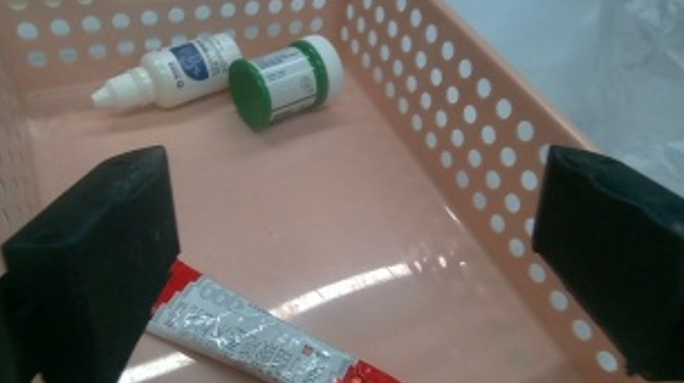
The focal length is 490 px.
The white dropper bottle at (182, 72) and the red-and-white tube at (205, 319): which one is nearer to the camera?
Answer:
the red-and-white tube
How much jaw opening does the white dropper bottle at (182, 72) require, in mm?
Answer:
29 millimetres
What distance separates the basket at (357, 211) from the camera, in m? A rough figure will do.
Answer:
0.25 metres
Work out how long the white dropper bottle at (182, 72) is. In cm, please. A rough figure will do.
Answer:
8 centimetres
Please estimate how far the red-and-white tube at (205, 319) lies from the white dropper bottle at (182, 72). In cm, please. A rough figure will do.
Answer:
14 centimetres
